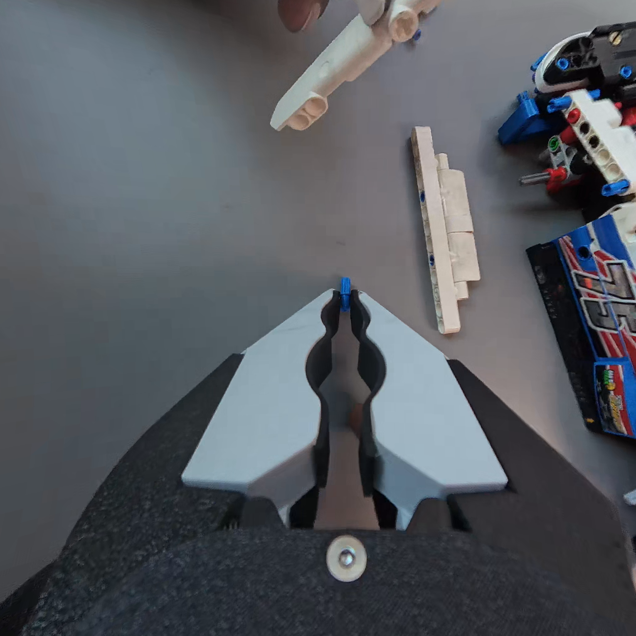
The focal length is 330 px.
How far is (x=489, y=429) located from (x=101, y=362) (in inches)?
5.78

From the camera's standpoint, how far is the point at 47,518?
137 mm

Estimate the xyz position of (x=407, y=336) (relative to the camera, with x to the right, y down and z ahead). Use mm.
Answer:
(29, 6, 101)

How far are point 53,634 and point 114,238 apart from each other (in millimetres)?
139

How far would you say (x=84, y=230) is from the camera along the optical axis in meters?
0.153

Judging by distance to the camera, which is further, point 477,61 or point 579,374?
point 477,61

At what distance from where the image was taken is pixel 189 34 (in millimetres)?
168

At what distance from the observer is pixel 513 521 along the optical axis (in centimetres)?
5.4

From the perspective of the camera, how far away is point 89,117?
0.160 m

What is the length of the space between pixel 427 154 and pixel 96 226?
0.504 ft

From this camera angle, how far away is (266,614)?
44 millimetres

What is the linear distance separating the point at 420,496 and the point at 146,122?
0.184m

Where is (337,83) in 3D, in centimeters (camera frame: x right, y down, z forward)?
(0.7, -6.9, 10.0)

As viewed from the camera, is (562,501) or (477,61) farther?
(477,61)

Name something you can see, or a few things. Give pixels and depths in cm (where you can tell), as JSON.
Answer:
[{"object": "small blue pin", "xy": [344, 292]}, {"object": "white beam assembly", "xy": [445, 227], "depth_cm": 15.6}]

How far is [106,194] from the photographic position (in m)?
0.156

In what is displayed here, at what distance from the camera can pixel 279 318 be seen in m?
0.154
